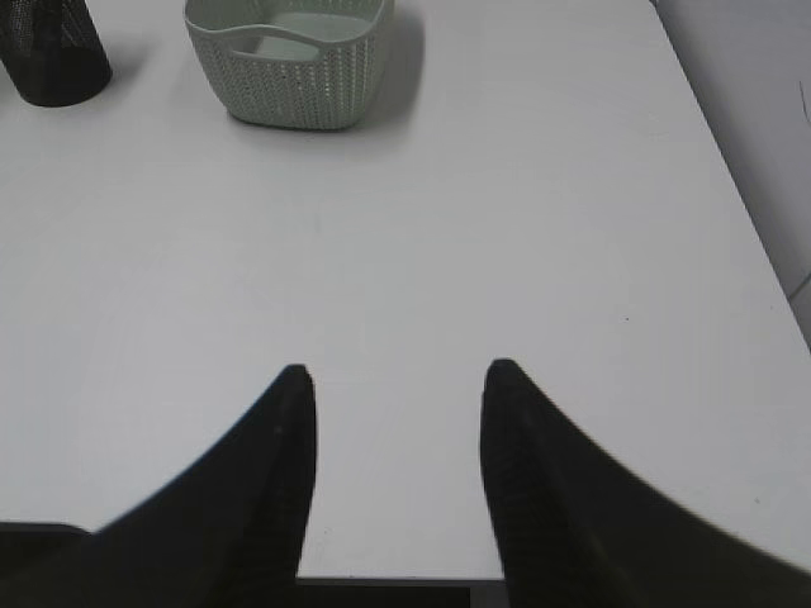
Prompt: How far must you still advance to be level with the basket near <294, 63>? Round it.
Response: 38 centimetres

Prompt: Identify whether the end effector should move up or down in the wrist image to point at the basket near <294, 63>.
Response: Up

Prompt: Tell me the sideways distance I'd have to cover to line up with the basket near <294, 63>. Round it.
Response: Left 7 centimetres

